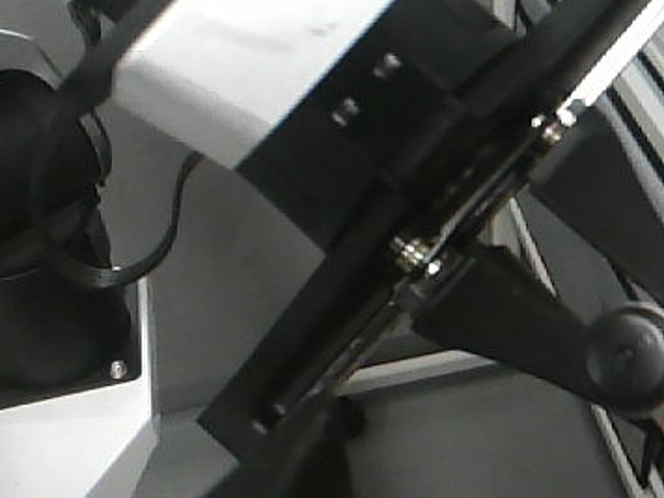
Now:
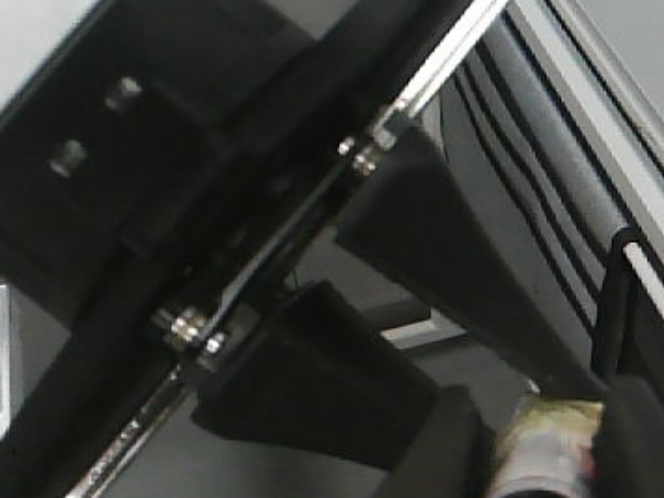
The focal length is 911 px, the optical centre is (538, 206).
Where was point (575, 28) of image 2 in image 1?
[654, 56]
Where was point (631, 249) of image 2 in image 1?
out of view
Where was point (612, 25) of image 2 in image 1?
out of view
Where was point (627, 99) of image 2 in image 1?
out of view
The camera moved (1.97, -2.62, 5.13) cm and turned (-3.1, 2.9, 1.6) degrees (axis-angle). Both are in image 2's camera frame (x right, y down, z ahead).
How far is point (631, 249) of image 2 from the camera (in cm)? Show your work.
Same point in image 1: out of view, so can't triangulate
Estimated depth ≈ 54.9 cm
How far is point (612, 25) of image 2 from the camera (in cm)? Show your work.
Same point in image 1: out of view, so can't triangulate
Estimated depth ≈ 50.0 cm
